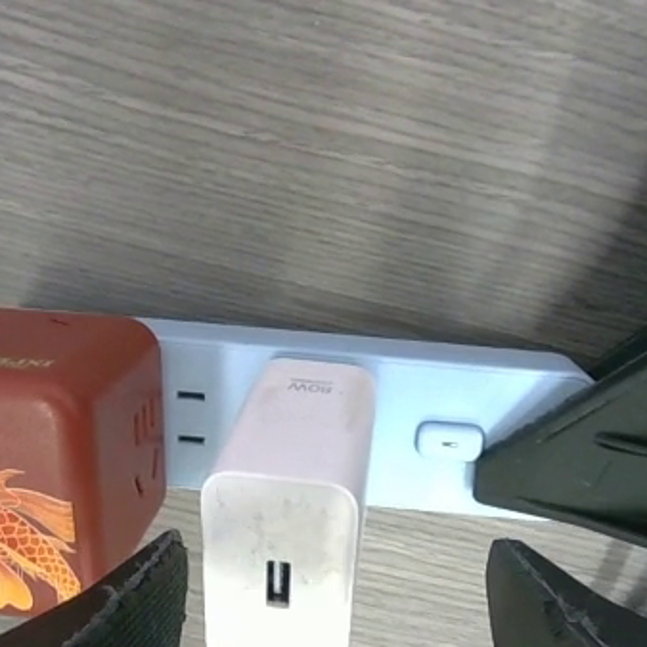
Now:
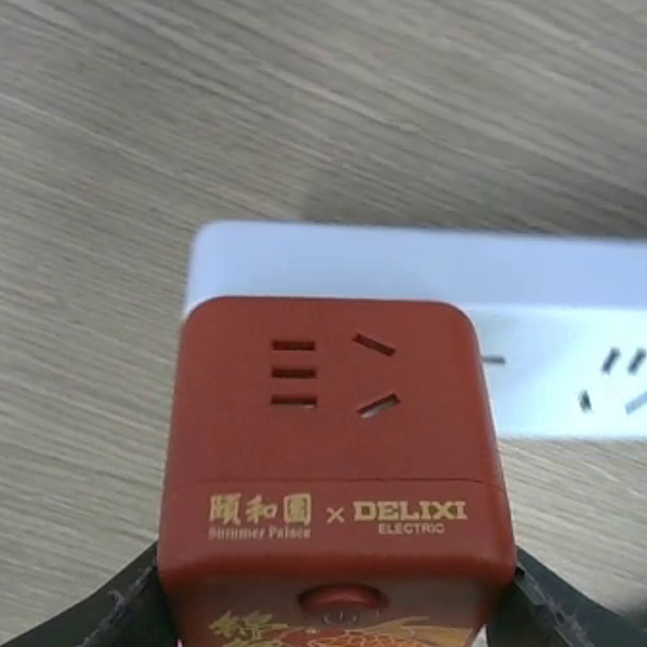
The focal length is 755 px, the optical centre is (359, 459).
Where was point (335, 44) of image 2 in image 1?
[177, 66]
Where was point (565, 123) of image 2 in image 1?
[430, 112]
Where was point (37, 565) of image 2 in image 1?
out of view
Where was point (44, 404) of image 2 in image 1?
out of view
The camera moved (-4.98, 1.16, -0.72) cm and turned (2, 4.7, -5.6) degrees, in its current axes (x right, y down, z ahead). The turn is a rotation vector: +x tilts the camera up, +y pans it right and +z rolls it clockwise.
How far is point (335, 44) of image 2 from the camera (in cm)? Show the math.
Same point in image 1: (177, 66)
Lens distortion: small
Without the rotation = (177, 66) rotated by (-2, -4.7, 5.6) degrees = (153, 72)
Disparity in x = 153 - 335 = -182 px
Pixels from centre = 153 - 359 = -206 px
Depth = (focal length * move right - pixels from centre * move ahead) / disparity = (755 * (-4.98) - (-206) * (-0.72)) / (-182) = (-3759.9 - 148.32) / (-182) = -3908.22 / (-182) = 21.5 cm
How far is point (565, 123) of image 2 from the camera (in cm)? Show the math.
Same point in image 1: (430, 112)
Lens distortion: small
Without the rotation = (430, 112) rotated by (-2, -4.7, 5.6) degrees = (399, 151)
Disparity in x = 399 - 565 = -166 px
Pixels from centre = 399 - 359 = 40 px
Depth = (focal length * move right - pixels from centre * move ahead) / disparity = (755 * (-4.98) - 40 * (-0.72)) / (-166) = (-3759.9 - (-28.8)) / (-166) = -3731.1 / (-166) = 22.5 cm
